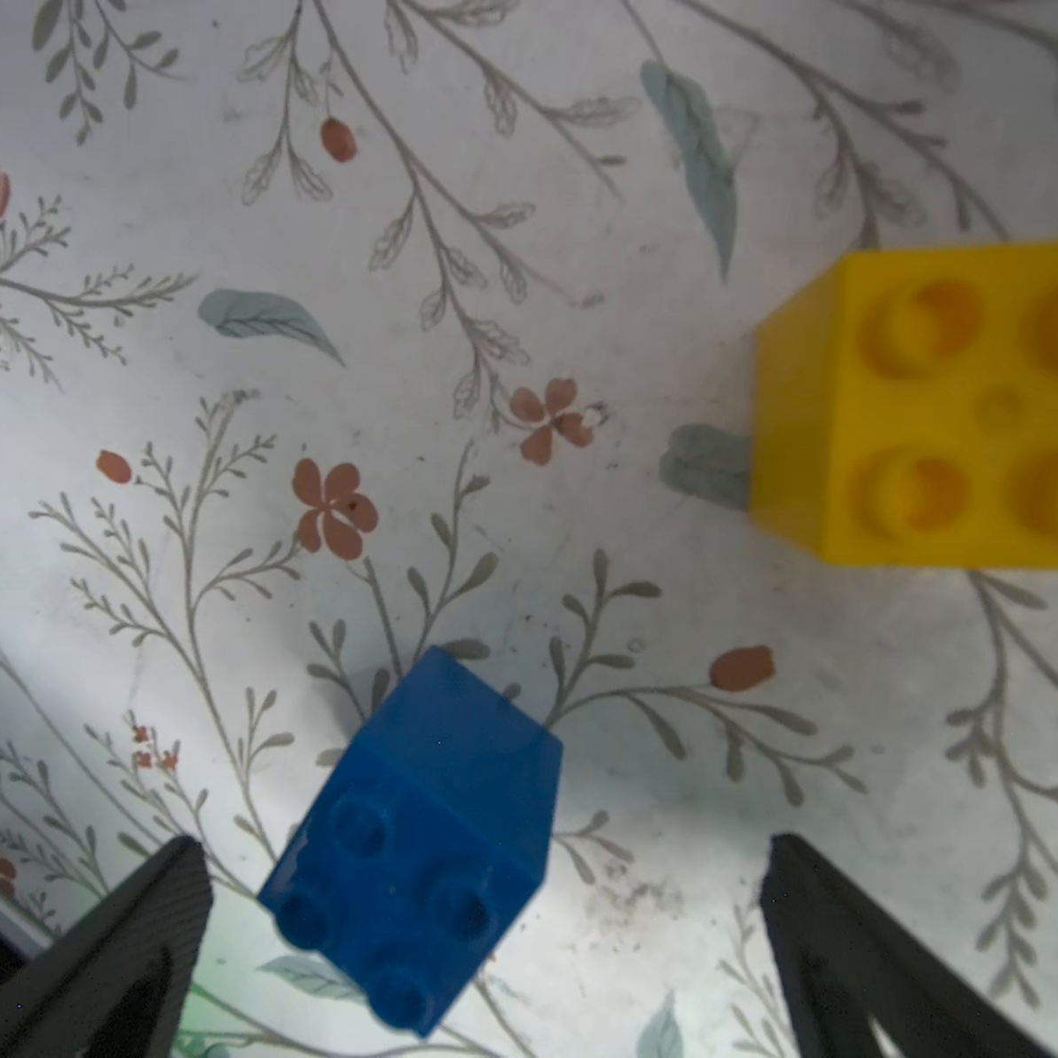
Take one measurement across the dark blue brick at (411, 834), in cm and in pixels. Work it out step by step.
Physical span ≈ 3.1 cm
Endpoints: (331, 774), (520, 915)
Apparent span = √((520 - 331)² + (915 - 774)²) = 236 px
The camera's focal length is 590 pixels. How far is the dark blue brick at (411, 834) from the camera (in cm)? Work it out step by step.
Distance from the camera = focal length · physical span / apparent span = 590 · 3.1 / 236 = 7.8 cm
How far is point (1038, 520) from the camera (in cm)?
6.4
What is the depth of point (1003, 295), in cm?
6.3
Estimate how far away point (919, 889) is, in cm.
10.5
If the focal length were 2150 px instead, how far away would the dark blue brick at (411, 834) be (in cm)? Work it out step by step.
Distance from the camera = focal length · physical span / apparent span = 2150 · 3.1 / 236 = 28.2 cm
